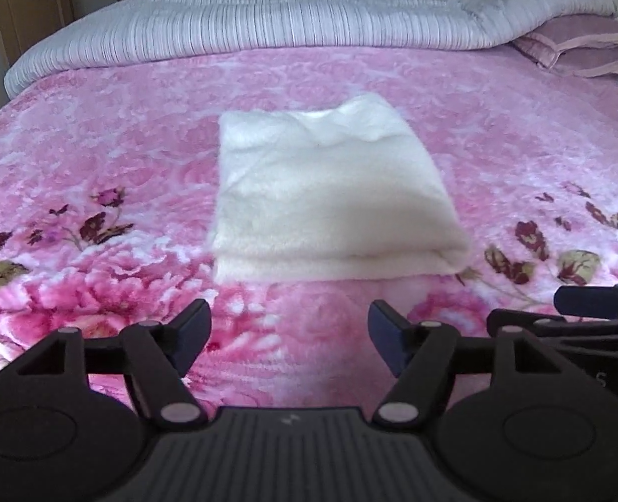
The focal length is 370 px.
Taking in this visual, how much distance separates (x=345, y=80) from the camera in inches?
27.45

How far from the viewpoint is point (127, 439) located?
5.2cm

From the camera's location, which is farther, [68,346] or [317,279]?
[317,279]

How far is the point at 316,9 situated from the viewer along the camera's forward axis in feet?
2.633

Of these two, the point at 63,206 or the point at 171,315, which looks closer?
the point at 171,315

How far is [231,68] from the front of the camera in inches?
29.35

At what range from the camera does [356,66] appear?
0.749 meters

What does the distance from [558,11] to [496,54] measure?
27.3 centimetres

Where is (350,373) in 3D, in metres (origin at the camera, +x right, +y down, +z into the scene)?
(0.032, 0.094, 0.277)

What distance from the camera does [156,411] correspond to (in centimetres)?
6.2

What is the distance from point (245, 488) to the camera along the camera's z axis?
4.7cm

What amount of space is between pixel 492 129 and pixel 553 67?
1.887 ft

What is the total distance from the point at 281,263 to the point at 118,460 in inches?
10.39

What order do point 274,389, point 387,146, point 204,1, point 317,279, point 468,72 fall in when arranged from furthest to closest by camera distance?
1. point 204,1
2. point 468,72
3. point 387,146
4. point 317,279
5. point 274,389

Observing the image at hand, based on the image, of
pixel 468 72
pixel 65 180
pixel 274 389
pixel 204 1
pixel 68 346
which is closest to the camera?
pixel 68 346

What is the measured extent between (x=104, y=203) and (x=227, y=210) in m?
0.213

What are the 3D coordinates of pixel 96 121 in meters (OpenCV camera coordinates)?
(-0.395, -0.237, 0.582)

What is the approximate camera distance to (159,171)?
0.454m

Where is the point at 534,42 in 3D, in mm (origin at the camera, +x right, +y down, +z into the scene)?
(685, -598, 831)

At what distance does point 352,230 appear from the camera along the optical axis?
0.997 ft

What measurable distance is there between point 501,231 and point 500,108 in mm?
397

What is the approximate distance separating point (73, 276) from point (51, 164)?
0.280 metres

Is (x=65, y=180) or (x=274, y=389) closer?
(x=274, y=389)
